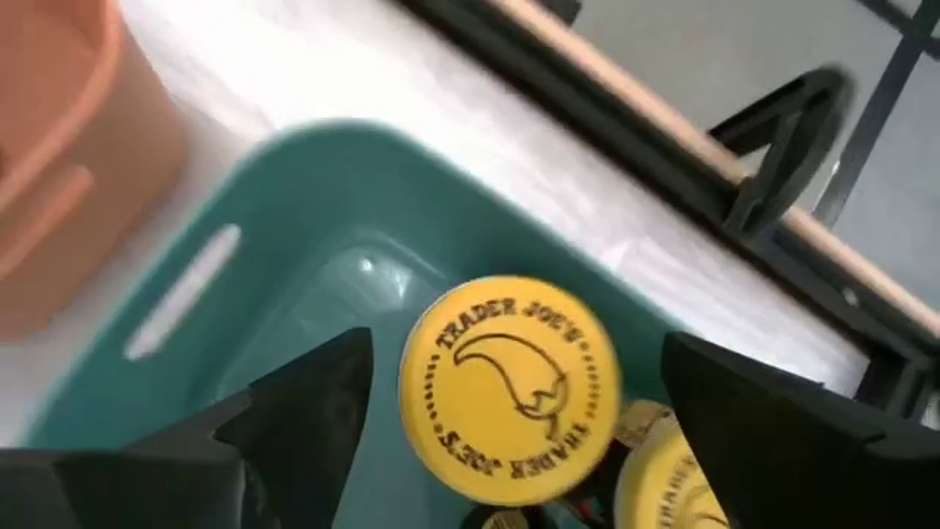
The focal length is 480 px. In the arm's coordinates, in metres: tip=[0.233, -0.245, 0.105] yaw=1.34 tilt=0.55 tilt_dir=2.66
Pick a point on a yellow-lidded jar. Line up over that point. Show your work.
Yellow-lidded jar: at (510, 369)
Going straight down, the gripper lands at: (520, 348)
Offset right in the picture ≈ -0.003 m
Offset up in the picture ≈ -0.005 m
Picture right, in the arm's axes = (cos(yaw), sin(yaw)) = (cos(1.34), sin(1.34)) = (0.229, 0.973)
Picture up, in the arm's axes = (-sin(yaw), cos(yaw)) = (-0.973, 0.229)
Move = offset right · picture right + offset up · picture up = -0.003 · (0.229, 0.973) + (-0.005) · (-0.973, 0.229) = (0.004, -0.004) m
Target = tip + move = (0.233, -0.245) + (0.004, -0.004) = (0.237, -0.249) m
Length of the move = √(0.004² + (-0.004)²) = 0.006 m
Already lined up (within 0.02 m)? 0.006 < 0.02, so yes
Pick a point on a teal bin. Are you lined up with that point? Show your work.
Teal bin: at (350, 225)
Going straight down, the gripper lands at: (520, 348)
Offset right in the picture ≈ -0.049 m
Offset up in the picture ≈ 0.049 m
Picture right, in the arm's axes = (cos(yaw), sin(yaw)) = (cos(1.34), sin(1.34)) = (0.229, 0.973)
Picture up, in the arm's axes = (-sin(yaw), cos(yaw)) = (-0.973, 0.229)
Move = offset right · picture right + offset up · picture up = -0.049 · (0.229, 0.973) + 0.049 · (-0.973, 0.229) = (-0.059, -0.036) m
Target = tip + move = (0.233, -0.245) + (-0.059, -0.036) = (0.174, -0.281) m
Length of the move = √((-0.059)² + (-0.036)²) = 0.069 m
Lined up (within 0.02 m)? 0.069 ≥ 0.02, so no
